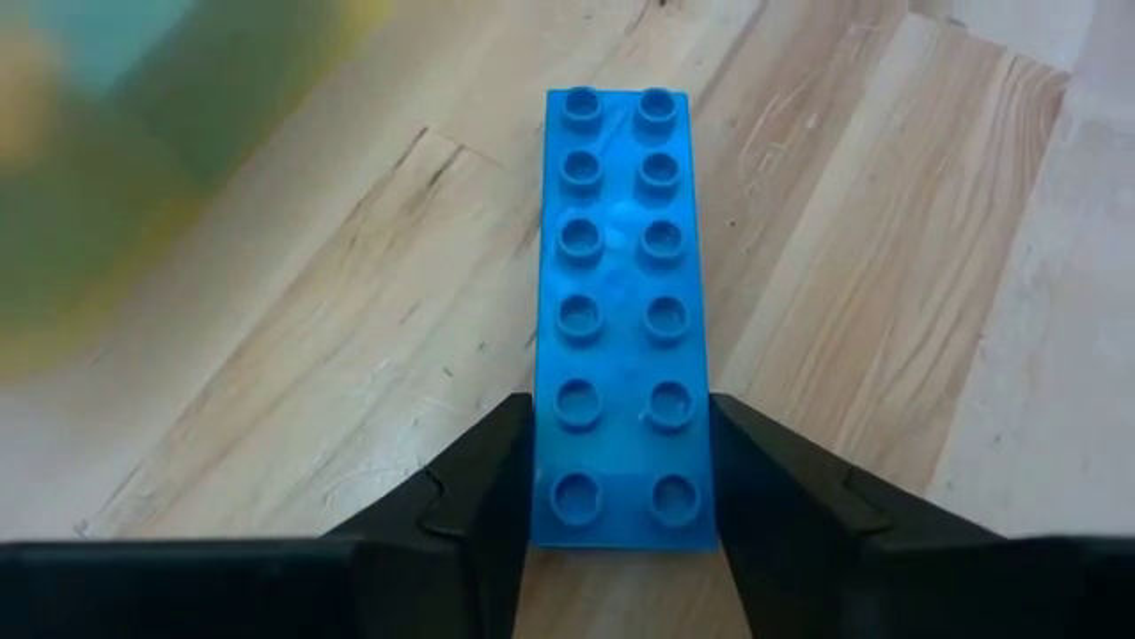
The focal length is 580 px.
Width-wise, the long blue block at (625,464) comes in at 29 millimetres.
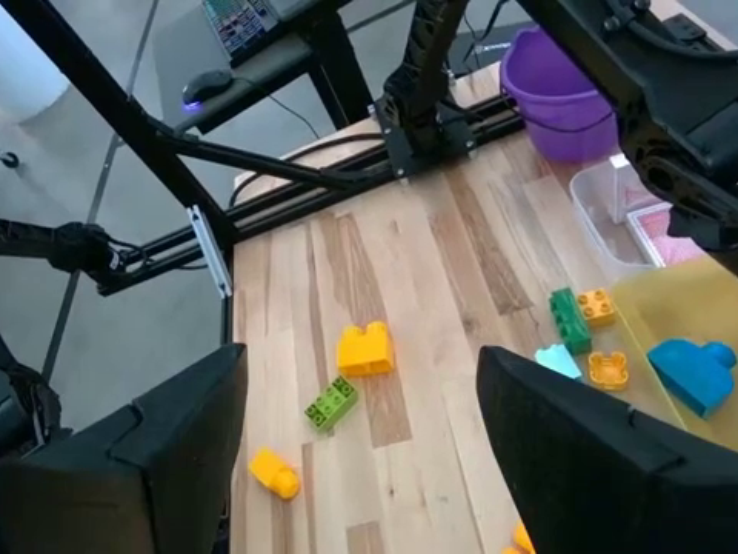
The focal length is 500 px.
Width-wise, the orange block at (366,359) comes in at 66 millimetres.
